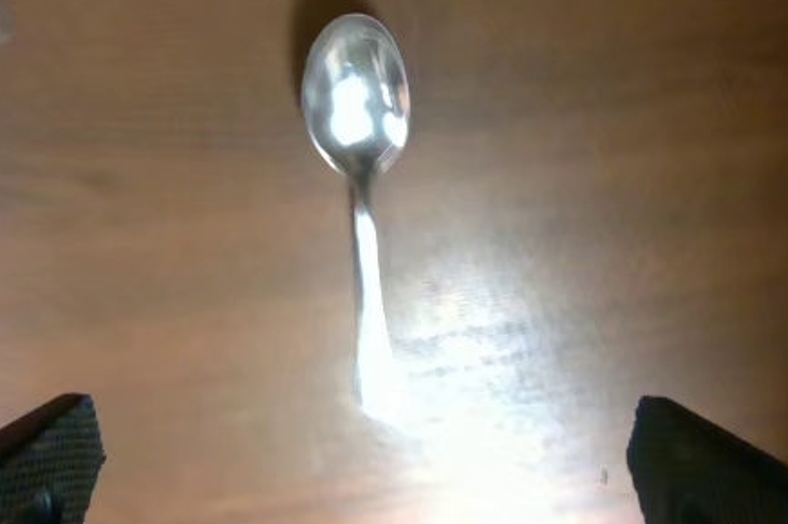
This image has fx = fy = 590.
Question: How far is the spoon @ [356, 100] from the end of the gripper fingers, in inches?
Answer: 6.3

